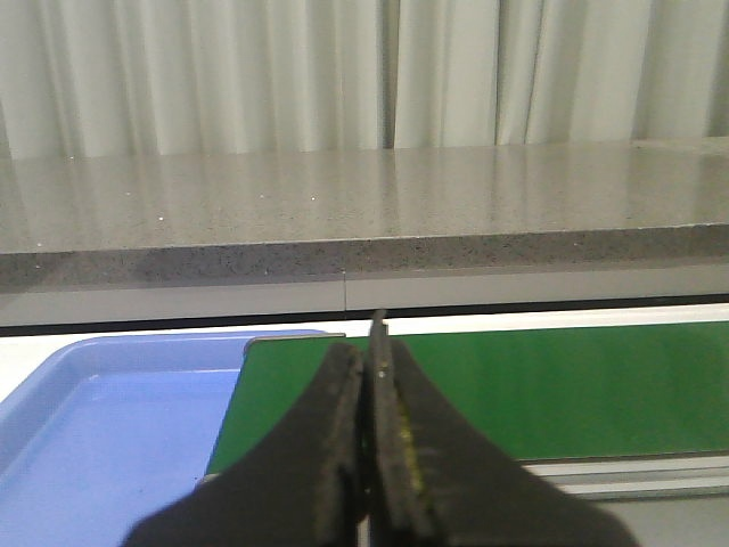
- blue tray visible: yep
